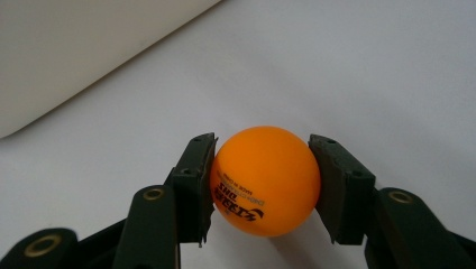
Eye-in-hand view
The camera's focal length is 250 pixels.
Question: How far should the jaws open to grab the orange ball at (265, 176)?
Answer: roughly 3.2 centimeters

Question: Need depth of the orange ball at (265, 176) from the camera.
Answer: Somewhere near 6.2 centimeters.

